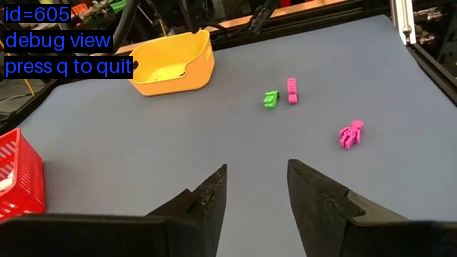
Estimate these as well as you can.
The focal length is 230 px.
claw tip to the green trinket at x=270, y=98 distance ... 20.2 centimeters.
